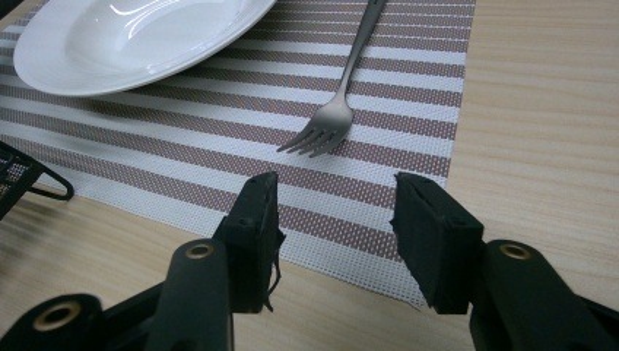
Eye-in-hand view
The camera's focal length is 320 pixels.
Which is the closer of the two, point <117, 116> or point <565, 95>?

Point <565, 95>

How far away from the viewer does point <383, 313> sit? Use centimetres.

~12.3 centimeters

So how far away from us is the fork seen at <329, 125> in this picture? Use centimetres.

~17.5 centimeters

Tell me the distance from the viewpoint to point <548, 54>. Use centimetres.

~17.8 centimeters

